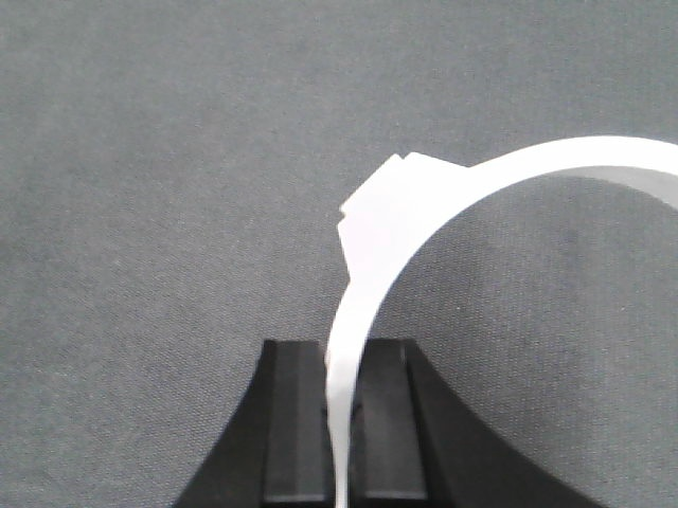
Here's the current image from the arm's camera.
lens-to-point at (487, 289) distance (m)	0.29
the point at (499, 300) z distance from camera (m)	0.29
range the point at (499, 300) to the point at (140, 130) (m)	0.27
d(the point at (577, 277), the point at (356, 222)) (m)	0.21
